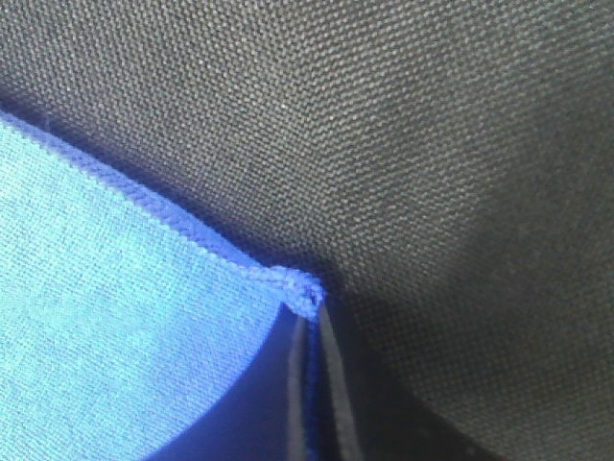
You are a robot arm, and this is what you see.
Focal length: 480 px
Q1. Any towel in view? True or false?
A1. true

